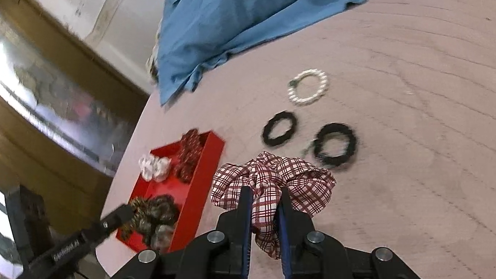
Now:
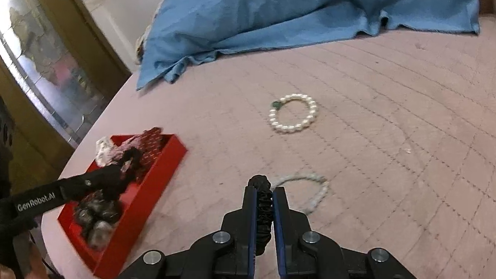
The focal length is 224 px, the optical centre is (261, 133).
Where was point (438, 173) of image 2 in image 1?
[439, 105]
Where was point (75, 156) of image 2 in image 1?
[116, 181]
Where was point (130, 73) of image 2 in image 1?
[148, 94]
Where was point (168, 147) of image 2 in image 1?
[207, 144]
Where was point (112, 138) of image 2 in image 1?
[151, 152]
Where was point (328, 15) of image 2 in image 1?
out of view
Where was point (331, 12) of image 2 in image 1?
out of view
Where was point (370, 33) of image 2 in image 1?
[358, 1]
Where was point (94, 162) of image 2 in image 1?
[140, 177]
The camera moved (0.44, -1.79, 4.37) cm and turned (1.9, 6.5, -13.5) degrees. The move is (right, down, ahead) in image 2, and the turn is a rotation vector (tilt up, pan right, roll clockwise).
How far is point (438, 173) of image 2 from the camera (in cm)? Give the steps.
Match in image 1: (439, 105)
Lens distortion: too large to triangulate
Depth by eye ≈ 15.4 cm
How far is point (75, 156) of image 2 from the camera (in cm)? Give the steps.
Match in image 1: (116, 181)
Lens distortion: too large to triangulate
Depth by eye ≈ 58.4 cm
